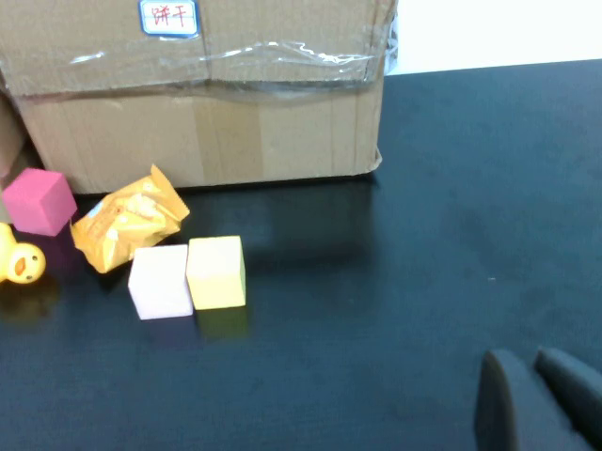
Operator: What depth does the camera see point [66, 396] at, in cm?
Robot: ~34.9 centimetres.
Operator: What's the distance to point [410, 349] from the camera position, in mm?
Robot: ~368 millimetres.
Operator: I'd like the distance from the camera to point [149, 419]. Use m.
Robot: ~0.336 metres.
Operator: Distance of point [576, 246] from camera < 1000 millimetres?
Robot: Yes.
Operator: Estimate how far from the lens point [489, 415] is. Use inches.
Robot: ~4.3 inches.
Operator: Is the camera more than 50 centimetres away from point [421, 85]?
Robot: Yes.
